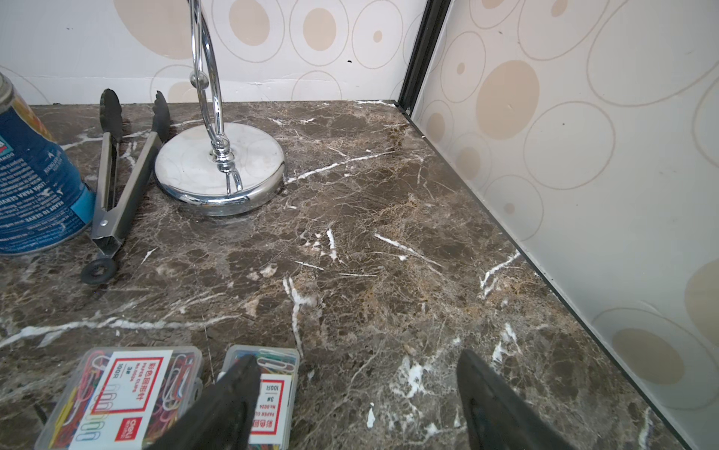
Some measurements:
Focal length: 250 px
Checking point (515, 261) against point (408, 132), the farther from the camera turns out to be point (408, 132).
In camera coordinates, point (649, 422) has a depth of 228 millimetres.
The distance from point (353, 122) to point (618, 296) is 438 millimetres.
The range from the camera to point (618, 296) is 308 millimetres.
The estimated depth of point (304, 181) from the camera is 335 millimetres.
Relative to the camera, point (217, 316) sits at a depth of 214 millimetres.
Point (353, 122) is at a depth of 452 millimetres.
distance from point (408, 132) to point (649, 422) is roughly 436 millimetres
